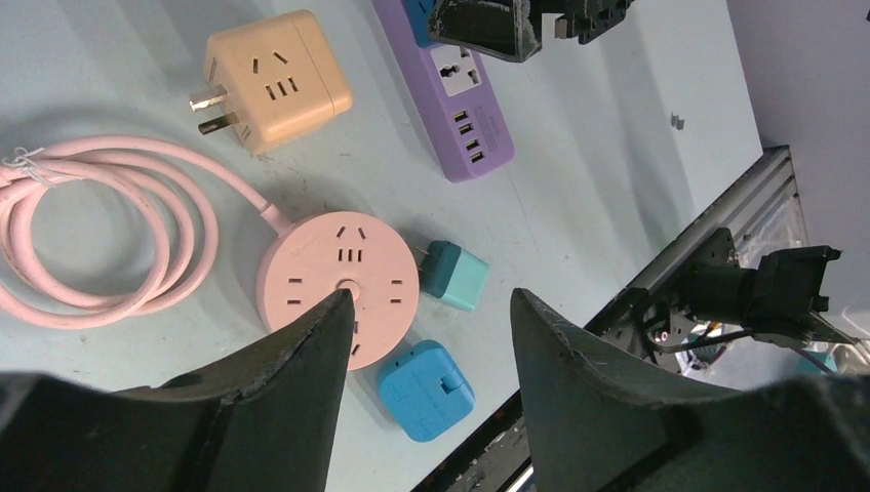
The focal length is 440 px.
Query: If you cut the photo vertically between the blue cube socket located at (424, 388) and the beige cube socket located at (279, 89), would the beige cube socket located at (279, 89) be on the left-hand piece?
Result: Yes.
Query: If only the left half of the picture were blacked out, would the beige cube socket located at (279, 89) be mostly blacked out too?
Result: Yes.
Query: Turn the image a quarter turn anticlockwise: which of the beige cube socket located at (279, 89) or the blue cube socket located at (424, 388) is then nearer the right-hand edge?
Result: The blue cube socket.
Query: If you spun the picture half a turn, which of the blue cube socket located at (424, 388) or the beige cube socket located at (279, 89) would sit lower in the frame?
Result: The beige cube socket.
